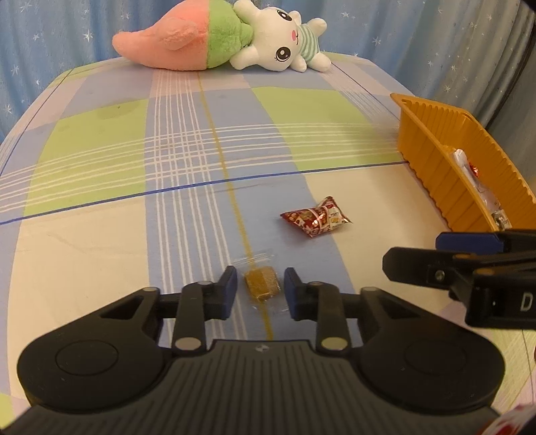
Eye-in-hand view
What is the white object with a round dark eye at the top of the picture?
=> A stuffed toy
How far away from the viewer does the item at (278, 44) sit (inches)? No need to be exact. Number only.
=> 13
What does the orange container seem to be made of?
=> It seems to be made of plastic.
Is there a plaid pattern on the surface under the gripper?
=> Yes, it is plaid.
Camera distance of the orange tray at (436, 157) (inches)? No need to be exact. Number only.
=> 8
